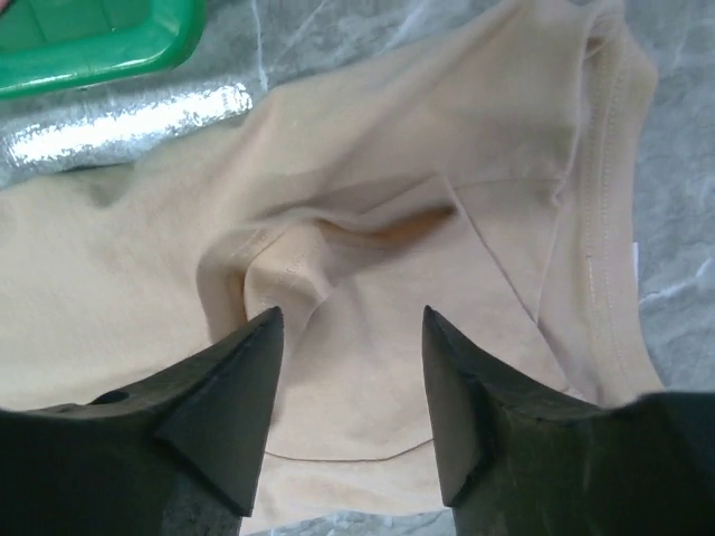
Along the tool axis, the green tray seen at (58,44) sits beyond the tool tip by 4.1cm.
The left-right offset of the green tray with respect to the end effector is 7.9cm to the left.
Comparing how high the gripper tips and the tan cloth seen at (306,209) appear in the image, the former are lower.
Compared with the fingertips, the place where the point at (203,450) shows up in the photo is lower.
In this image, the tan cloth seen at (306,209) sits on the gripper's left.
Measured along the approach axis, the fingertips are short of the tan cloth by 6.3cm.
